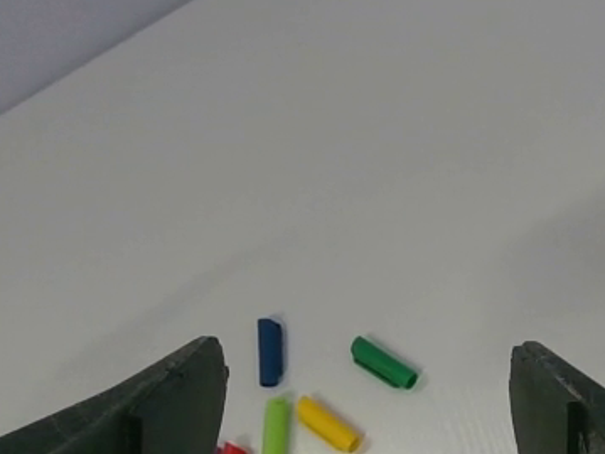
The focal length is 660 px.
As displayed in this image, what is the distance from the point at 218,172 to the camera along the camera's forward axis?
1.647ft

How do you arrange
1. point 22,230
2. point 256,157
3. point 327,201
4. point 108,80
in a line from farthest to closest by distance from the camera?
point 108,80 → point 22,230 → point 256,157 → point 327,201

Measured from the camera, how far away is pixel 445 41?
462mm

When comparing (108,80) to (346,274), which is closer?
(346,274)

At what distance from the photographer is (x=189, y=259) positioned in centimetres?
47.3

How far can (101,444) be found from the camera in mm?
91

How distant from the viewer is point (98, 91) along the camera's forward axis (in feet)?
2.04

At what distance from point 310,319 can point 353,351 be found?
4.3cm

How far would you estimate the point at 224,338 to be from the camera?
0.42 metres

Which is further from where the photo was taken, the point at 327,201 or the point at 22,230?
the point at 22,230

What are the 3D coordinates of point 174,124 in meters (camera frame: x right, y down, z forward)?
(-0.100, -0.081, 0.552)

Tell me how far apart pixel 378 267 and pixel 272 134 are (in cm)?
14.9

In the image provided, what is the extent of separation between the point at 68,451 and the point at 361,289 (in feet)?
1.04

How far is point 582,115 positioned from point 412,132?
0.356 feet

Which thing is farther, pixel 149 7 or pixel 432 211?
pixel 149 7

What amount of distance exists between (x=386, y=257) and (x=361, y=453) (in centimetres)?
11.7

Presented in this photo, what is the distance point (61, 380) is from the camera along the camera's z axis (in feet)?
1.55

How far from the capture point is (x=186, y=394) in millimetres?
125

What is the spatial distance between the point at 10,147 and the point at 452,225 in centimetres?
43.5

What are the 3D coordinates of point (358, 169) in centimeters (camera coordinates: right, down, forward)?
(3.8, -3.7, 44.2)

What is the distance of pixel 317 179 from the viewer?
17.91 inches

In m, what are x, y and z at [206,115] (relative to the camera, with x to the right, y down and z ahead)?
(-0.073, -0.086, 0.539)

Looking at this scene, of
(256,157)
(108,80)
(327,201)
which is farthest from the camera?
(108,80)
